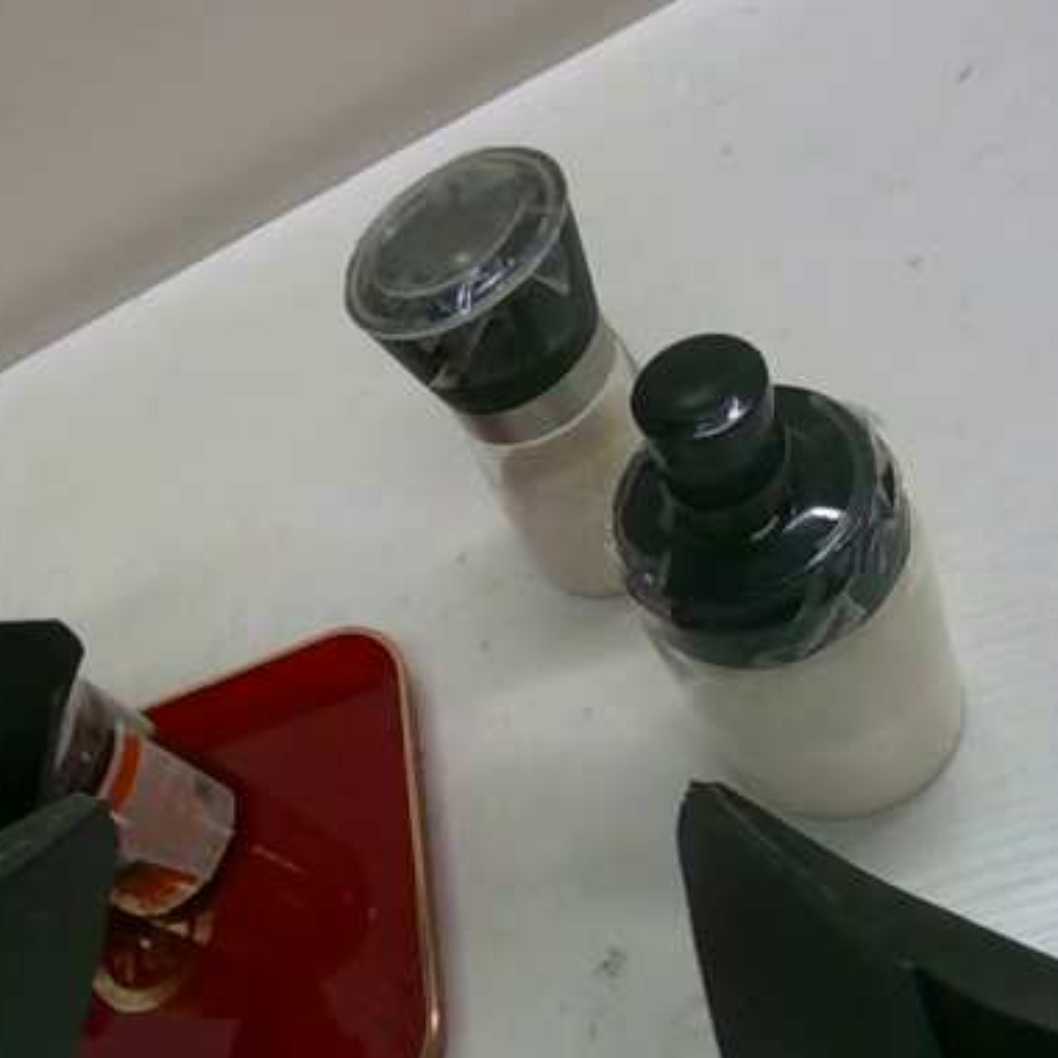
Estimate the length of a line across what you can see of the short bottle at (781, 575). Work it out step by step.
Actual size: about 5.6 cm
Endpoints: (654, 639), (911, 511)
Apparent size = sqrt((911 - 654)^2 + (639 - 511)^2) = 287 px
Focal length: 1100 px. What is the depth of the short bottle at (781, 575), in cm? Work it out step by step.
Distance = focal length * actual size / apparent size = 1100 * 5.6 / 287 = 21.5 cm
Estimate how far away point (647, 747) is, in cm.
32.9
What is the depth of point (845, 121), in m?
0.413
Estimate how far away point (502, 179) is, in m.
0.273
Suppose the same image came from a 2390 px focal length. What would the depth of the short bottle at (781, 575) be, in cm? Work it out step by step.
Distance = focal length * actual size / apparent size = 2390 * 5.6 / 287 = 46.6 cm
